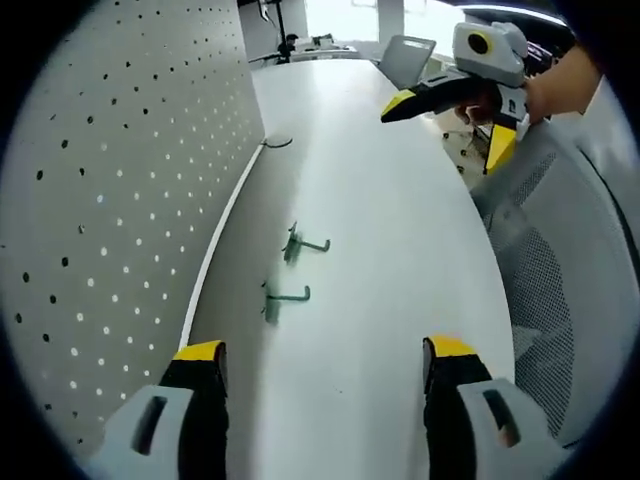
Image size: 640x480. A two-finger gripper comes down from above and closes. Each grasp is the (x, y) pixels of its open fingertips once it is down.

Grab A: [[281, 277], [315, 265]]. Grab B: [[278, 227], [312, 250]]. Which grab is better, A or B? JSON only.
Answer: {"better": "B", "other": "misses"}

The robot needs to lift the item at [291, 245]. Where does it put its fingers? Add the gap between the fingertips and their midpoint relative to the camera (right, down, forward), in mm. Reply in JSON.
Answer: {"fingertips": [[277, 278], [308, 217]], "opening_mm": 83, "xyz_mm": [-30, 1, 227]}

